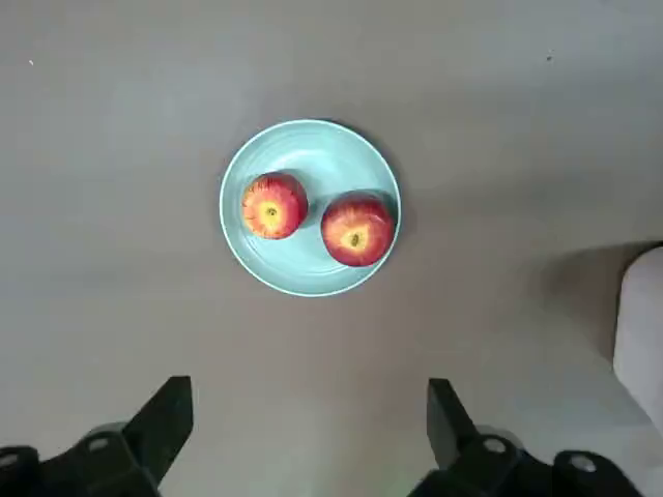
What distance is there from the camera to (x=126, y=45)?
418mm

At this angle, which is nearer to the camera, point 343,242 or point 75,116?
point 343,242

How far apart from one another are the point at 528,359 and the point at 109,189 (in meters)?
0.563

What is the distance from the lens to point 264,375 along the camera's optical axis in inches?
21.66

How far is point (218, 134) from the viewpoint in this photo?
0.444 metres

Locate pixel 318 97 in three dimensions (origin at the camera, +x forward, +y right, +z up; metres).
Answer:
(0.426, -0.016, 0.166)

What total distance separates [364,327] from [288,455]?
24.5cm

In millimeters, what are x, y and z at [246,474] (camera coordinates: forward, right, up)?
(616, -135, -341)

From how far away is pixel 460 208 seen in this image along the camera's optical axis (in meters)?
0.457

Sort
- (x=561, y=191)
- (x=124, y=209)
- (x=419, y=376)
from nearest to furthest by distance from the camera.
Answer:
(x=561, y=191) < (x=124, y=209) < (x=419, y=376)

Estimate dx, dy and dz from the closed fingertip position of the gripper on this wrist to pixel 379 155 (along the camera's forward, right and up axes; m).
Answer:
(0.264, 0.057, 0.153)

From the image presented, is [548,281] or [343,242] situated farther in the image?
[548,281]

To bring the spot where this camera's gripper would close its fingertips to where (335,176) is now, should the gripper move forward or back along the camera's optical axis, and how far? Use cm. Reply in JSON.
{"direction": "forward", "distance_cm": 28.9}

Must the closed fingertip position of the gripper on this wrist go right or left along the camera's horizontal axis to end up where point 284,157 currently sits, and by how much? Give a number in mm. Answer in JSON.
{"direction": "left", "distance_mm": 45}

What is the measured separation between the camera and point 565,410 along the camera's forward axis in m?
0.542

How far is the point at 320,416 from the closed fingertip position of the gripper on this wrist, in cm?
45.0

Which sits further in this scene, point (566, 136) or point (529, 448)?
point (529, 448)

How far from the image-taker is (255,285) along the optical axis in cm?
50.5

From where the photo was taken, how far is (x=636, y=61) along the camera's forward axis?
1.303ft

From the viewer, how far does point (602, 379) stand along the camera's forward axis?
0.523m

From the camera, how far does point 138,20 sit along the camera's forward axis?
40.9 cm

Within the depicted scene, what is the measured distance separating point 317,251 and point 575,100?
317 mm

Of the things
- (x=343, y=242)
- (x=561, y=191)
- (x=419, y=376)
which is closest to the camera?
(x=343, y=242)

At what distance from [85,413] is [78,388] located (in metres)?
0.045

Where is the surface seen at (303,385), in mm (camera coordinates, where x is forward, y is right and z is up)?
(552, -42, -181)

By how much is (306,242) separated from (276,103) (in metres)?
0.158

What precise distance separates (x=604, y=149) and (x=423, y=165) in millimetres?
193
